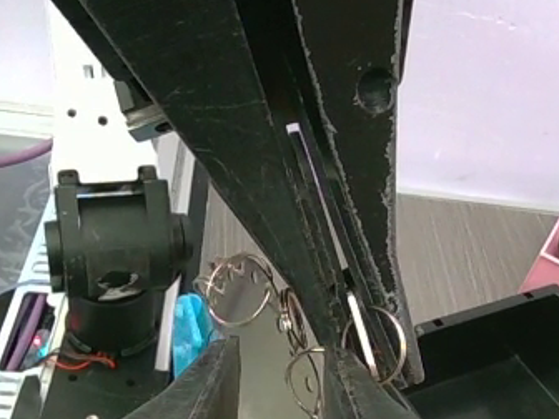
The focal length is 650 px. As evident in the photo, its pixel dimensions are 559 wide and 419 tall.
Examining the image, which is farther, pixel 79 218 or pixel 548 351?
pixel 548 351

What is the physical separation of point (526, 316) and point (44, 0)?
526 millimetres

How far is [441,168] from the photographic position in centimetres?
77.4

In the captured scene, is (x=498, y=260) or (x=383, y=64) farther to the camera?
(x=498, y=260)

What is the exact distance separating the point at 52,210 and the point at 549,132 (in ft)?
1.77

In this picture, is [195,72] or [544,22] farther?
[544,22]

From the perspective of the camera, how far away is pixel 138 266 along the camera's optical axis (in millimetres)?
394

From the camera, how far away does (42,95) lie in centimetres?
70.8

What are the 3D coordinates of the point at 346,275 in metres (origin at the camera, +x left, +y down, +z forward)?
(-0.015, 0.015, 0.148)

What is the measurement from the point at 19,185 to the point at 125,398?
0.27m

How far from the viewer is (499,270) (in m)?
0.63

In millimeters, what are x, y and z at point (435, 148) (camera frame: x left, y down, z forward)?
(-179, -68, 756)

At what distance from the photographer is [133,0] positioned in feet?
0.34

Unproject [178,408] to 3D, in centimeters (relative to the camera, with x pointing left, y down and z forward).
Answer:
(1.6, 3.1, 9.9)

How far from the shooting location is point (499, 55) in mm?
690

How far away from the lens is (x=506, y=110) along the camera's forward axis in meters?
0.73

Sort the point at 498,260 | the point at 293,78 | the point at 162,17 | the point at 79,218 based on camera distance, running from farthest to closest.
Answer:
the point at 498,260
the point at 79,218
the point at 293,78
the point at 162,17

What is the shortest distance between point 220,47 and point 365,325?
7.2 cm

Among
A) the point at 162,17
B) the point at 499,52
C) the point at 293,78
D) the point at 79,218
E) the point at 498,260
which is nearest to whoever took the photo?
the point at 162,17

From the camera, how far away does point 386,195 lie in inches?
5.42

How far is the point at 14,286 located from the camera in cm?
52.0

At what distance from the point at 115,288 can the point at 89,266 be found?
2.2 cm

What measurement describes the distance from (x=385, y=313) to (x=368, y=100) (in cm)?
5.0
